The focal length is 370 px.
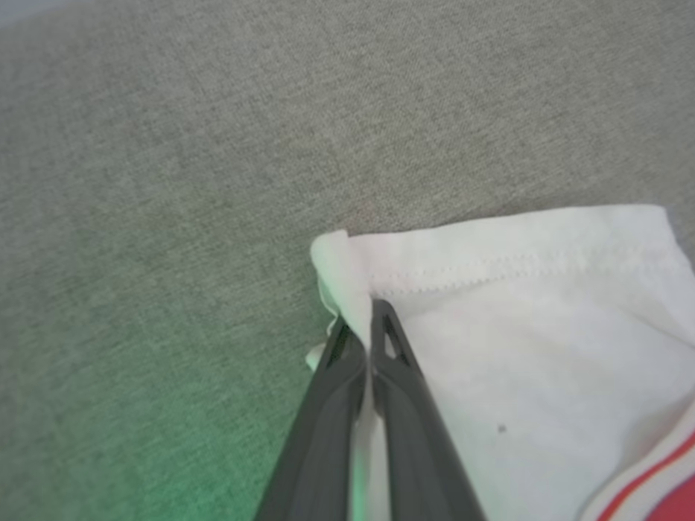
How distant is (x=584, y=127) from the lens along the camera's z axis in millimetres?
133

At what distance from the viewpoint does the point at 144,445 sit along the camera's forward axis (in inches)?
4.29

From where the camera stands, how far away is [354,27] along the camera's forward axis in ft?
0.444

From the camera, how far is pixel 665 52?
145 mm

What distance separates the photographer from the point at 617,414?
11.5 cm

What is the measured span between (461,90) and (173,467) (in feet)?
0.517

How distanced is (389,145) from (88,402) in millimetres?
123

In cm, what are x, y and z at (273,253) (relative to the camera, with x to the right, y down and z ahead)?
(-2.4, -0.3, 11.9)

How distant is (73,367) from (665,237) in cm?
20.3

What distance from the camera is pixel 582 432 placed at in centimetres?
11.4

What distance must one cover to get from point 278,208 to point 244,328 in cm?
4.0

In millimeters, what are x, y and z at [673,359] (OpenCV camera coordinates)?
(115, 35, 118)

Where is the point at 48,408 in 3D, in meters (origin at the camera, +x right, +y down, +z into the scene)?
(-0.086, 0.043, 0.109)

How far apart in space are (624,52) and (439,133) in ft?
0.322

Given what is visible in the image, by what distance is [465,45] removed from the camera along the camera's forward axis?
137 mm

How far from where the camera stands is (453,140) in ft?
0.422

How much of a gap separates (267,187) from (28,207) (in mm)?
75

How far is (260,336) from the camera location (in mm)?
115
